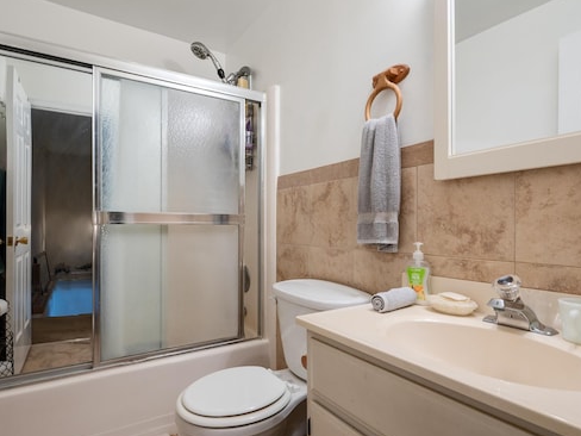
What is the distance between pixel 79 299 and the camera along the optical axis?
7.89ft

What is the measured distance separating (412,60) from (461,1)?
195mm

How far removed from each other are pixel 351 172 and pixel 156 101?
42.5 inches

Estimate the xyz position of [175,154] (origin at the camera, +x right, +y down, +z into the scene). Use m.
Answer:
(-0.61, -0.34, 1.68)

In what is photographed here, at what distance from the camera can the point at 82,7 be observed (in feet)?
6.23

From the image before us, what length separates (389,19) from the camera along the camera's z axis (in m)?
1.19

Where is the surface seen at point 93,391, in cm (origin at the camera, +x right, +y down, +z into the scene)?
(-88, 77, 138)

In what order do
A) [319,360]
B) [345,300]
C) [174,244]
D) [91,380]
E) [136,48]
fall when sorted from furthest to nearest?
[136,48], [174,244], [91,380], [345,300], [319,360]

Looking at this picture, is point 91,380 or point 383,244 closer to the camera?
point 383,244

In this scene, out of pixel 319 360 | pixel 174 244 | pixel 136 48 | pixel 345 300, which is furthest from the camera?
pixel 136 48

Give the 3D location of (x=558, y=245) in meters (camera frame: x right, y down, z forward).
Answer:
(0.64, 0.07, 0.77)

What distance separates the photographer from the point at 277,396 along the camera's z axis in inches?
41.1

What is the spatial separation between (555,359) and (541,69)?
0.69 meters

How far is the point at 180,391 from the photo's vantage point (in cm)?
157

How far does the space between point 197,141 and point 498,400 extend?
167cm

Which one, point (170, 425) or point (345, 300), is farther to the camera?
point (170, 425)

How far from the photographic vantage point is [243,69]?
203cm

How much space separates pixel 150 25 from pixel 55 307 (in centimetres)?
224

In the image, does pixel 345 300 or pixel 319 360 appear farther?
pixel 345 300

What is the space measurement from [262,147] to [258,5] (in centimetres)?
83

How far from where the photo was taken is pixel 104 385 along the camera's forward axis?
4.59ft

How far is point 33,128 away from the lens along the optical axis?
2.29 meters

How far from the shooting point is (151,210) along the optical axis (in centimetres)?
160
